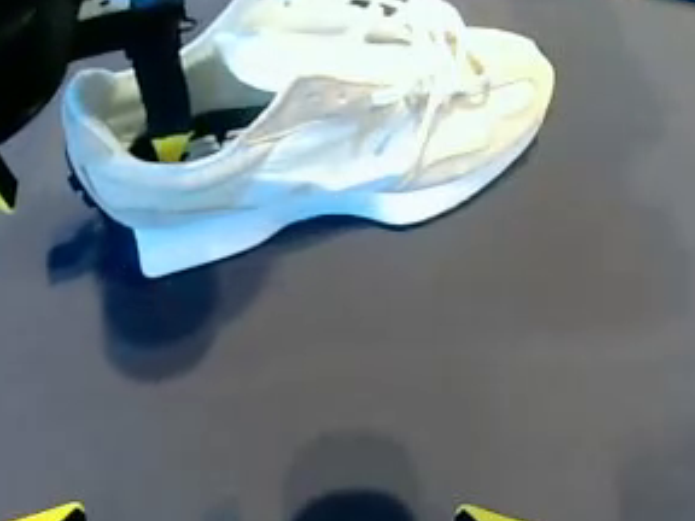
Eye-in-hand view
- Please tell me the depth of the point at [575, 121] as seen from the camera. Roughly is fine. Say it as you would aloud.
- thirteen inches
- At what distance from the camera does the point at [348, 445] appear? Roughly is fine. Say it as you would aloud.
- ten inches
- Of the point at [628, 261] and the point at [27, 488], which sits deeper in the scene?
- the point at [628, 261]
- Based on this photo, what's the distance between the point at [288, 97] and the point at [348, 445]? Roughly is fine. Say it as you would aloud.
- seven inches
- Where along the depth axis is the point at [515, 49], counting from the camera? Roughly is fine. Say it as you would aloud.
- eleven inches
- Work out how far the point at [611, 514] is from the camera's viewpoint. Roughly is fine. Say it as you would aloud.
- nine inches
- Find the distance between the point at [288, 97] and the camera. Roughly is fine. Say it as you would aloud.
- eight inches
